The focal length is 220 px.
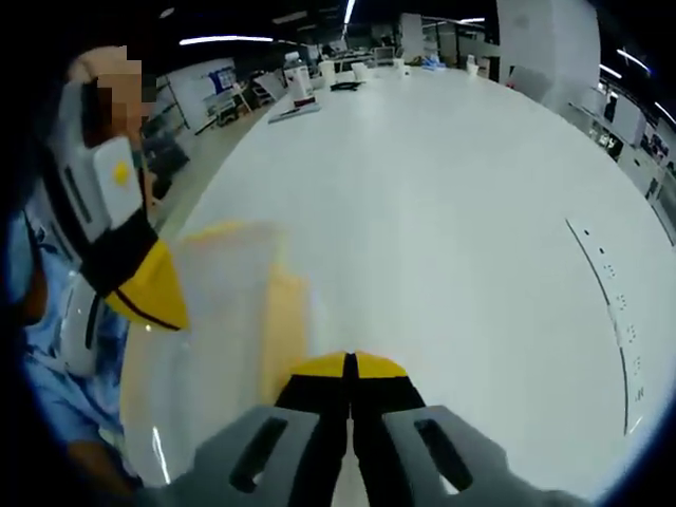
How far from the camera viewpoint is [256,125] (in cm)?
57.0

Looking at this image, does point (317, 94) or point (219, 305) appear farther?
point (317, 94)

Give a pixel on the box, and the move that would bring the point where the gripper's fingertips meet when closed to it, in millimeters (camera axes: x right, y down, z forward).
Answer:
(211, 329), offset (-147, 16, 51)

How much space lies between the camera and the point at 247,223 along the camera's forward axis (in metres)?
0.26

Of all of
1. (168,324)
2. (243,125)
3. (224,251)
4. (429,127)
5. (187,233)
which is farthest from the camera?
(243,125)

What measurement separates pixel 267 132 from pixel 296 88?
7.63 inches

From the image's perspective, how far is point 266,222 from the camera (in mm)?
256

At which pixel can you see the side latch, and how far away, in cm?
(283,317), 17.7 cm

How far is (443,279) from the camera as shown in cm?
17.4

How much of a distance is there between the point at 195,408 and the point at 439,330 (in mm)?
225

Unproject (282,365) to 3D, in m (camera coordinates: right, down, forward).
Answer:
(-0.053, 0.085, 0.151)

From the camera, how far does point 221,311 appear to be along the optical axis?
19.0 cm

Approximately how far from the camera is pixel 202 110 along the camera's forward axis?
3751mm

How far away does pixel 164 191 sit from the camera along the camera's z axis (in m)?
2.55

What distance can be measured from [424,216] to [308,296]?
0.455 ft

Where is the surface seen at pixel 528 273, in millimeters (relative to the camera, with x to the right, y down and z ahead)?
(166, 15, 159)

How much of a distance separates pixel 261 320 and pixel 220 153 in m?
3.62

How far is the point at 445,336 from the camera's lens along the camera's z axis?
0.479ft

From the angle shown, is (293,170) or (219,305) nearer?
(219,305)
